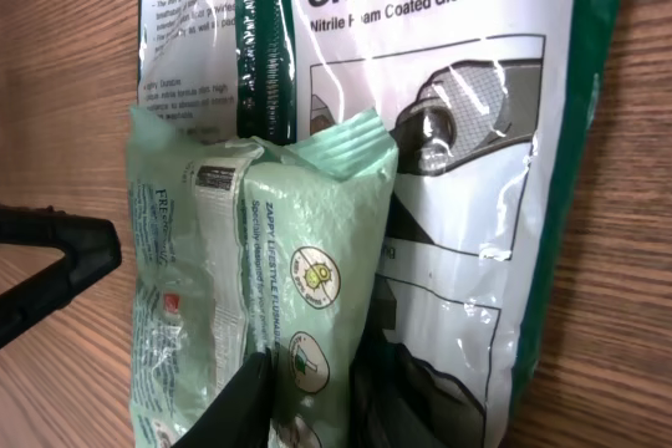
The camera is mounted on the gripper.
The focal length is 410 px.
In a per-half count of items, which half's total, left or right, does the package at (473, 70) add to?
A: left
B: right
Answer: B
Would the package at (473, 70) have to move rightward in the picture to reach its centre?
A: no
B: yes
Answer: A
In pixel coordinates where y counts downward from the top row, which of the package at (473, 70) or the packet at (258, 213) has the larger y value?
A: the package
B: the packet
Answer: B
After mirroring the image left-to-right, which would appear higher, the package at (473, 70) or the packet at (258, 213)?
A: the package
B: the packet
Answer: A
